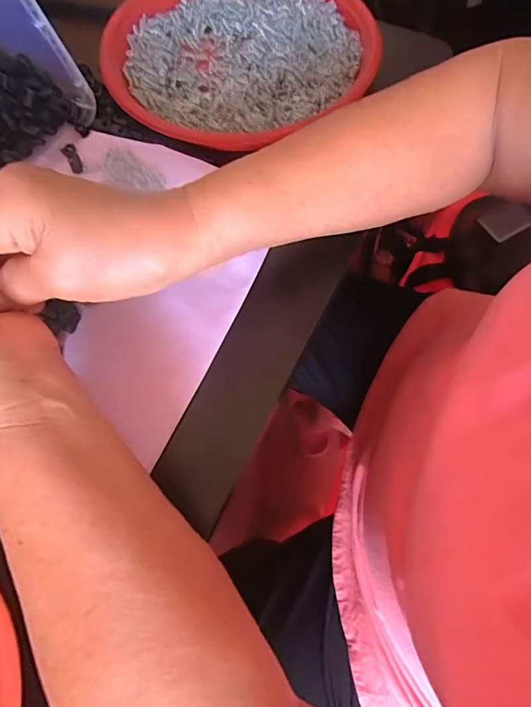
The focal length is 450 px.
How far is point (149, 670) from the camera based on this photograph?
0.193 metres

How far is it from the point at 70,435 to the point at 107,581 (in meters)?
0.068

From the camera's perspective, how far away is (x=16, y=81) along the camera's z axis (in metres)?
0.373

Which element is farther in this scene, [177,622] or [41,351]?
[41,351]

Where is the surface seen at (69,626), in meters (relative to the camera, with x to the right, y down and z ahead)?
(-0.080, 0.113, 0.197)

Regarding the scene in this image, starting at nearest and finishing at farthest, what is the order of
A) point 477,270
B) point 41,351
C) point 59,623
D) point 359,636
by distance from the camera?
point 59,623, point 41,351, point 359,636, point 477,270

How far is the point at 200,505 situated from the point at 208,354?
0.098 m

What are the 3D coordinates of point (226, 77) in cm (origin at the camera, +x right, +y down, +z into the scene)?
(-3.2, -24.8, 40.1)

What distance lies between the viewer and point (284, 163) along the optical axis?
24.7 centimetres

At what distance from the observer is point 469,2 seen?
44.3cm

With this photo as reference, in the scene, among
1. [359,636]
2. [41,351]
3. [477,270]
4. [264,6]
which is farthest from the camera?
[477,270]

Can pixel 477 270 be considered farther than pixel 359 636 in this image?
Yes

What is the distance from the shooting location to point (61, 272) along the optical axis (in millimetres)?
218

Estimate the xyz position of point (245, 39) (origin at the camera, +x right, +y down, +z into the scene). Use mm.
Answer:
(-16, -292, 413)

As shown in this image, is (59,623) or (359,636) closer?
(59,623)

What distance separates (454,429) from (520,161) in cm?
17.4

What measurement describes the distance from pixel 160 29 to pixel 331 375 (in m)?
0.387

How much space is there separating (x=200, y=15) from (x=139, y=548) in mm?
471

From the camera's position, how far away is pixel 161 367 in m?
0.309

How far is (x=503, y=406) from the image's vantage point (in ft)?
0.686

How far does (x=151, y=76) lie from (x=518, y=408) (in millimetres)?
400

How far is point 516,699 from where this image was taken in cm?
15.7

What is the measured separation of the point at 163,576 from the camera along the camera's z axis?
20.9 centimetres
